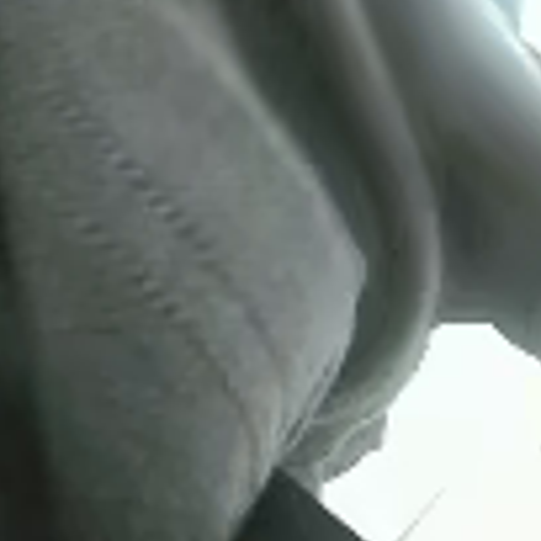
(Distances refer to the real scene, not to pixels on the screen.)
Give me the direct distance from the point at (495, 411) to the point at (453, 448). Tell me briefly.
~2.9 cm

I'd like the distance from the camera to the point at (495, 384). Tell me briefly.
I'd say 45.6 cm.

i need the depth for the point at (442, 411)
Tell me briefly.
Depth: 42.9 cm.

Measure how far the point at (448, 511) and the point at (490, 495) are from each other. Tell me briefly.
Roughly 2.9 cm.

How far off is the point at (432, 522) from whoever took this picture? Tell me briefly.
Roughly 43.3 cm.

